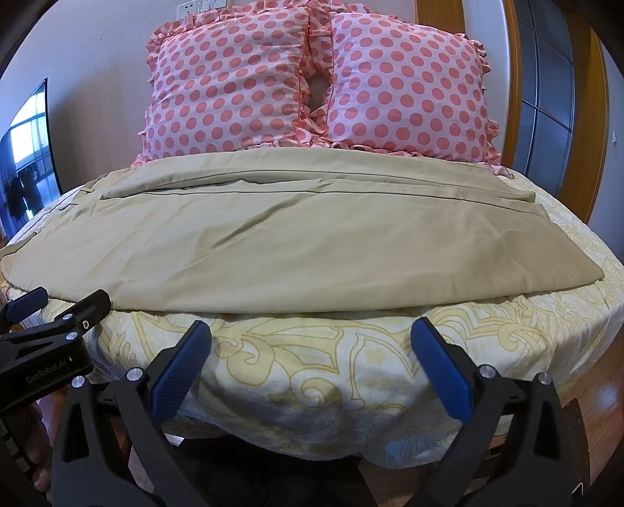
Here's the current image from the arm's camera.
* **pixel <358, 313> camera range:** 0.124 meters.
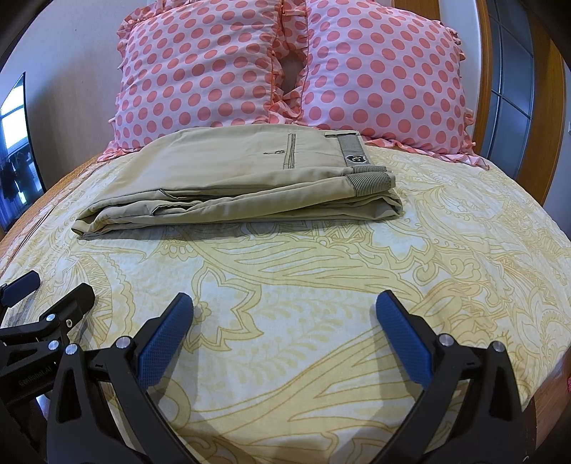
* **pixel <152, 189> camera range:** 0.155 meters.
